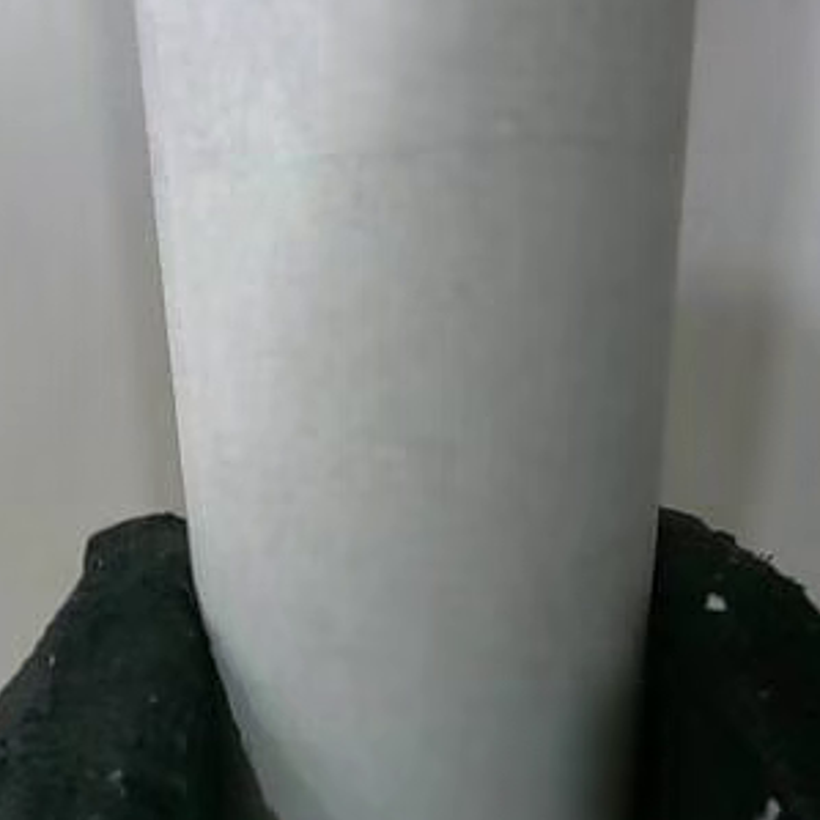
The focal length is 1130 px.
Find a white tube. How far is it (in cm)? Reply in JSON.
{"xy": [412, 9], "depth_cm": 6.0}
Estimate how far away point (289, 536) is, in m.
0.070
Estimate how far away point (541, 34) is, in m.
0.060
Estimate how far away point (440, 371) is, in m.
0.064
